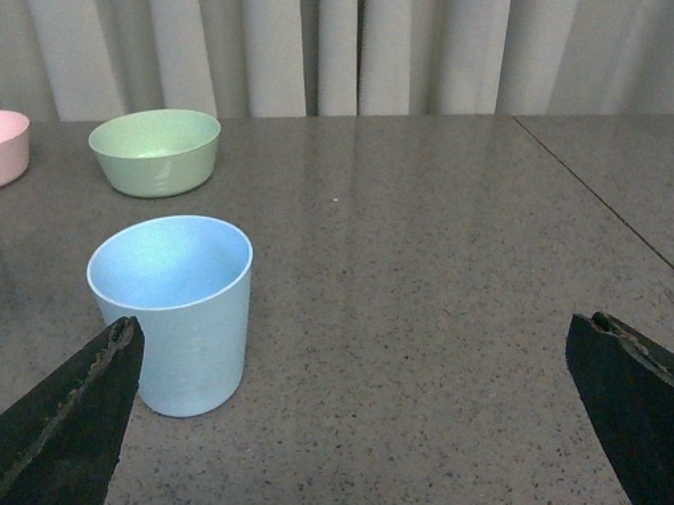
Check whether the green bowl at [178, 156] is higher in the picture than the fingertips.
yes
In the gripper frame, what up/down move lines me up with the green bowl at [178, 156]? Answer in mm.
116 mm down
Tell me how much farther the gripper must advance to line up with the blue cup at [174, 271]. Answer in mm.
roughly 158 mm
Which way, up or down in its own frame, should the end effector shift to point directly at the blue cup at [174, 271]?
down
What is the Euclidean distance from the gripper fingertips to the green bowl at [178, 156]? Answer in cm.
roughly 37.0 cm
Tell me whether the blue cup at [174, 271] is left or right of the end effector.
left
